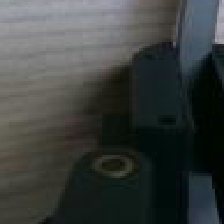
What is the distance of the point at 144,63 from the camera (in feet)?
0.322

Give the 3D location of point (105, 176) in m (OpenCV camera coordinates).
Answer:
(-0.001, 0.009, 0.070)

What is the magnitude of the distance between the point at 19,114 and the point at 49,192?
0.018m

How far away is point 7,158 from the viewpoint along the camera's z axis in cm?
10.5

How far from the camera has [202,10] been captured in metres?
0.093

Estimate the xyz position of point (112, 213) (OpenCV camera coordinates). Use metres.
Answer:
(0.000, 0.012, 0.064)

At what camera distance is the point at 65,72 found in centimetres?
10.7

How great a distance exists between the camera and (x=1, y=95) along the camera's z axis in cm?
10.3

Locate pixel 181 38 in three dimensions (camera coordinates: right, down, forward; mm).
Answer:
(13, -14, 93)

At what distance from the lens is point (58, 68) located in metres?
0.107

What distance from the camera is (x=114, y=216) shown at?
0.063m

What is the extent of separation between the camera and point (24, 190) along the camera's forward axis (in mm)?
106

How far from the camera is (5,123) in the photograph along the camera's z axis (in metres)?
0.104
